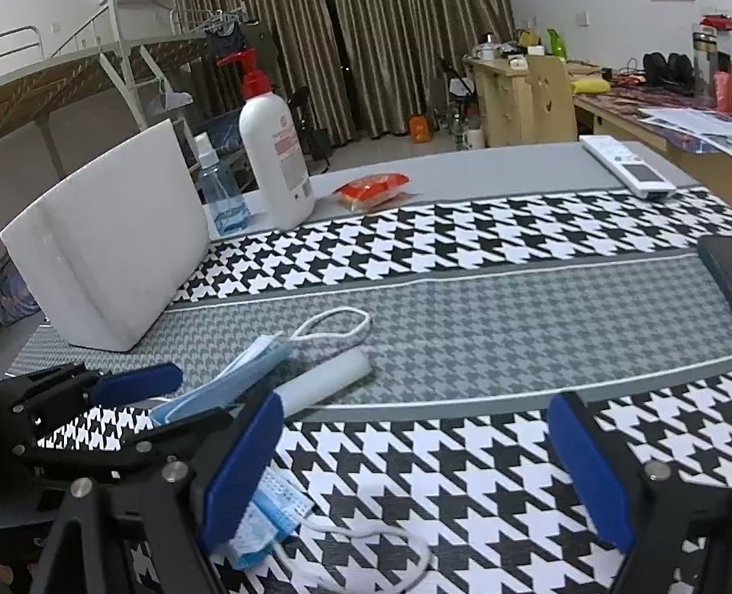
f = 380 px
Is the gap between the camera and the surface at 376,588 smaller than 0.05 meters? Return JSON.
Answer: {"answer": false}
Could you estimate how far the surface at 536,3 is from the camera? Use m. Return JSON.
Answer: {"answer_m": 1.97}
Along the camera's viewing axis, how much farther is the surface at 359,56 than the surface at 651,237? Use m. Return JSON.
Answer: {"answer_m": 2.91}
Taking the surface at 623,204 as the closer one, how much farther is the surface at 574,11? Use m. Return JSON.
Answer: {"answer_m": 1.17}
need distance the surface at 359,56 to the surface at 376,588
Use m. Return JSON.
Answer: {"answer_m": 3.92}
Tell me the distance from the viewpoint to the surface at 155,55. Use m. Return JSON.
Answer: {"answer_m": 2.07}
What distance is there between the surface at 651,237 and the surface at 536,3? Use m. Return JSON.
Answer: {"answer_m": 2.98}
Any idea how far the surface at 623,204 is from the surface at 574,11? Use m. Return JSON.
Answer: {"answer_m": 2.19}
